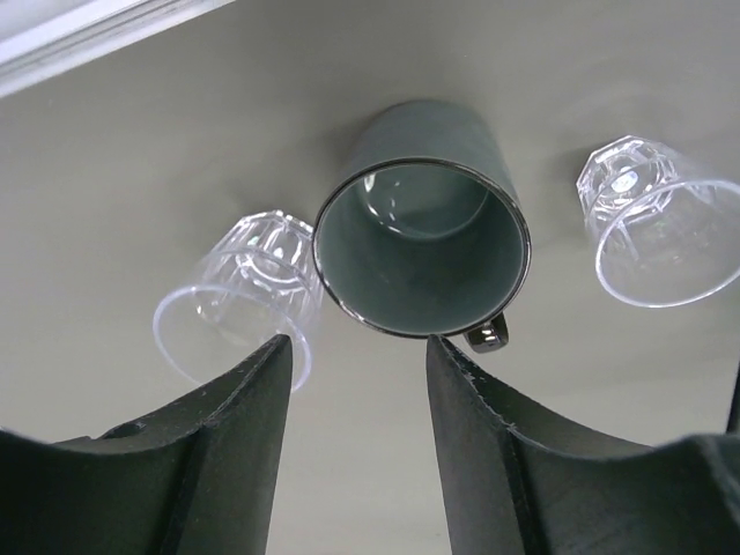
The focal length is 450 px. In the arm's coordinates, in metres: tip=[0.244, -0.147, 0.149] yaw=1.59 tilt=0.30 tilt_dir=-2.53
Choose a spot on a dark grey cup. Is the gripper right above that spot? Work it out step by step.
Dark grey cup: pixel (422, 245)
Where the gripper would land: (402, 178)
Offset right in the image: about 0.015 m
Offset up in the image: about -0.034 m
Image right, in the arm's axes = (cos(yaw), sin(yaw)) = (cos(1.59), sin(1.59)) = (-0.019, 1.000)
Image up, in the arm's axes = (-sin(yaw), cos(yaw)) = (-1.000, -0.019)
Move = offset right * image right + offset up * image up = 0.015 * (-0.019, 1.000) + (-0.034) * (-1.000, -0.019) = (0.034, 0.016) m
New position = tip + move = (0.244, -0.147) + (0.034, 0.016) = (0.278, -0.131) m
Distance to move = sqrt(0.034^2 + 0.016^2) = 0.038 m
Lined up (within 0.02 m)? 0.038 >= 0.02, so no
